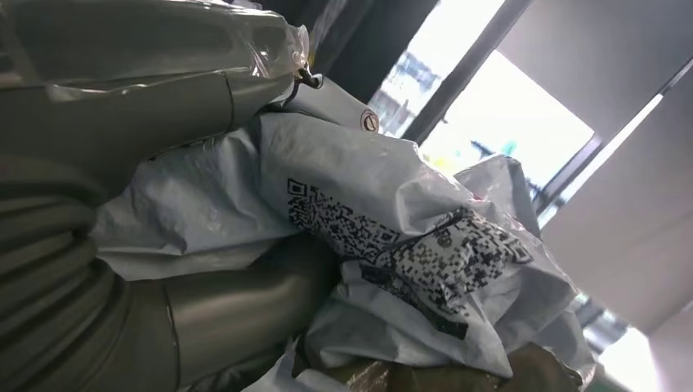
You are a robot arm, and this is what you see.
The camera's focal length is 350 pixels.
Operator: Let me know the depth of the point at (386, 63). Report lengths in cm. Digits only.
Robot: 29
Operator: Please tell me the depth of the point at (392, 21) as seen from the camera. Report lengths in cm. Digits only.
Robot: 28
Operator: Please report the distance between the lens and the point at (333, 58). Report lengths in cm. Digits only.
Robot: 30
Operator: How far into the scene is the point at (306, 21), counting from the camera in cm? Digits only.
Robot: 29
